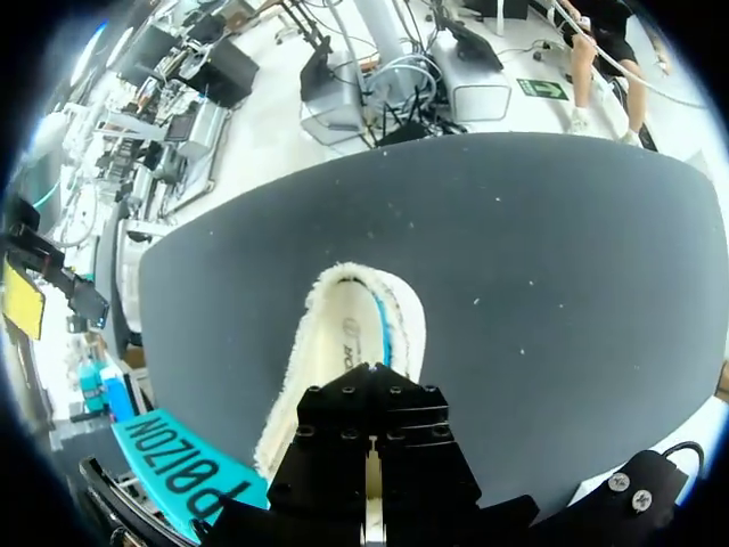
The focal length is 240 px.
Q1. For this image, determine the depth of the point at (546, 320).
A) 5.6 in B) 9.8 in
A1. A

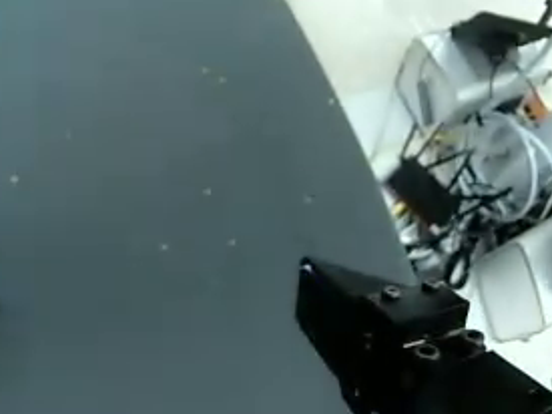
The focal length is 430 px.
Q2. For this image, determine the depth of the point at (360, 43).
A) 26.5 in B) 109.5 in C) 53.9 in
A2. C

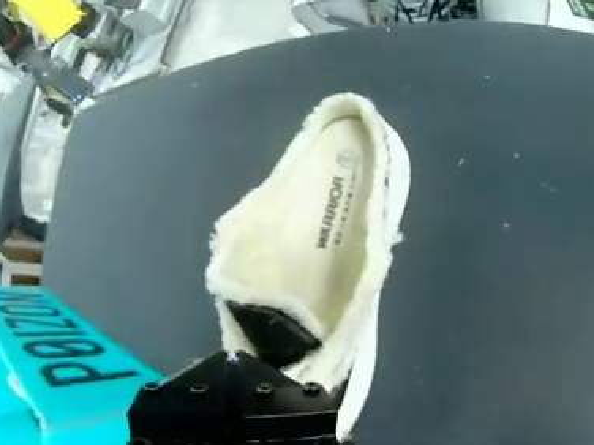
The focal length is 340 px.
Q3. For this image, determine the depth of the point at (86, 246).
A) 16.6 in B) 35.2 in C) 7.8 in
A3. A

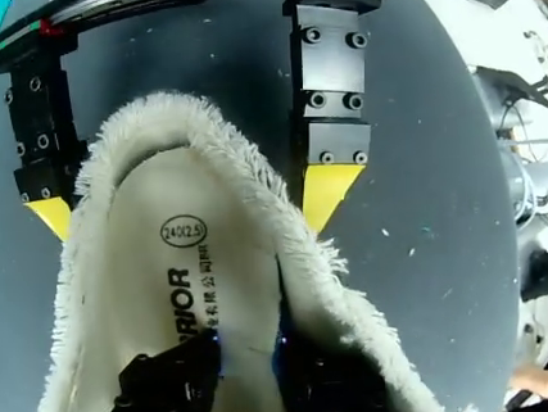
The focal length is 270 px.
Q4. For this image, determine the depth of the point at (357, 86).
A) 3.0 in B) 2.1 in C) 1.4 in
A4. A

